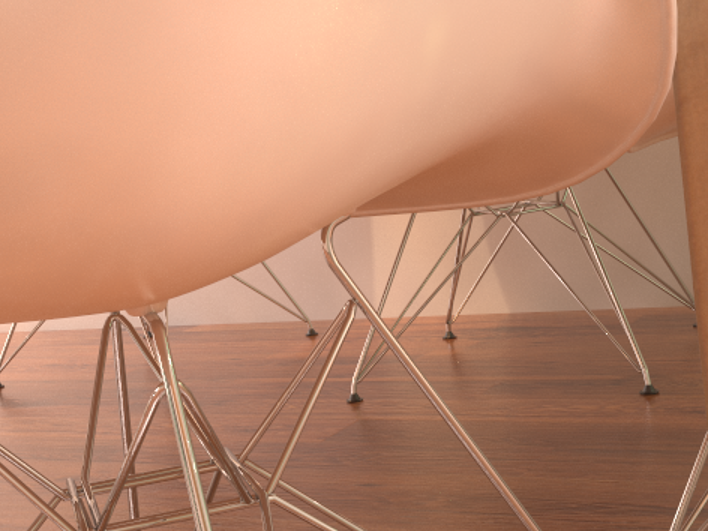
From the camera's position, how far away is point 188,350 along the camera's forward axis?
9.50 feet

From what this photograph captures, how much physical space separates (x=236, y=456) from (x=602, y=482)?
0.82 m

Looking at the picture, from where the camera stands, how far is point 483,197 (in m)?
0.97

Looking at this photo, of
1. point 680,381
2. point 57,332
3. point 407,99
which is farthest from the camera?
point 57,332

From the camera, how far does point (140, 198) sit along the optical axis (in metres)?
0.58

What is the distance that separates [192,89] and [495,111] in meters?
0.28

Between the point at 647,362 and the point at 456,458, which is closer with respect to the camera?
the point at 456,458

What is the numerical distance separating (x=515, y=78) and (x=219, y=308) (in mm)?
2452

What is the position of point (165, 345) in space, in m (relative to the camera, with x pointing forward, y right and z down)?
(0.69, -0.10, 0.04)

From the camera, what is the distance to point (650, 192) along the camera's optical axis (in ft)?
8.66

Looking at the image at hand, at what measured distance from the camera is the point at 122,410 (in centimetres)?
101

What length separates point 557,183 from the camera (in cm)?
93

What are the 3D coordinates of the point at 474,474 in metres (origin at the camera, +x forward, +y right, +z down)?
(1.71, 0.15, 0.27)

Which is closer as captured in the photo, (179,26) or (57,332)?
(179,26)

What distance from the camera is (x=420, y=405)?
2113mm

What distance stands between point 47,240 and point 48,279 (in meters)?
0.03

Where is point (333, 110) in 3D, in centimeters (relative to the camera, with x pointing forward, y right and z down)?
(62, -1, -7)

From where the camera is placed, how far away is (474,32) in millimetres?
708

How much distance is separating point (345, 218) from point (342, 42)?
26cm

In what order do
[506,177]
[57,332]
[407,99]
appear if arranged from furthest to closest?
1. [57,332]
2. [506,177]
3. [407,99]

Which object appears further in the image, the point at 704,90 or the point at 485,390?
the point at 485,390

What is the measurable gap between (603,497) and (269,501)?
2.76ft

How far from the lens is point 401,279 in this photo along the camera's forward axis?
2937 millimetres
